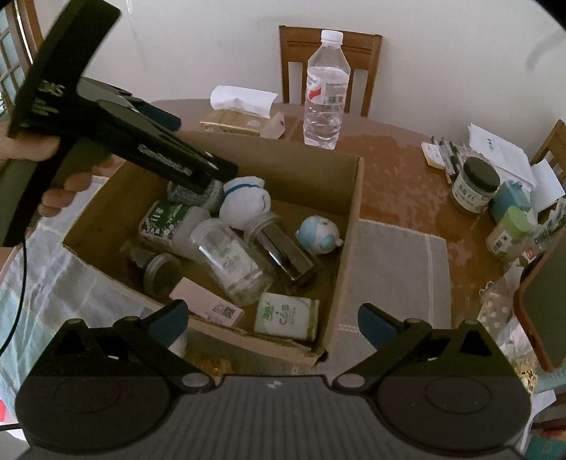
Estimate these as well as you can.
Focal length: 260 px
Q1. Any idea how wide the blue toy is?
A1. 4.7 cm

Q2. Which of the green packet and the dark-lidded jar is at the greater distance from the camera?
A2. the dark-lidded jar

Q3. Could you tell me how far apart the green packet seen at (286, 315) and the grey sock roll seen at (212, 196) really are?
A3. 18.3 cm

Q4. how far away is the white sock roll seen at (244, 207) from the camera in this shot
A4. 31.9 cm

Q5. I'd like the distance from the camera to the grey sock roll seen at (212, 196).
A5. 34.2 cm

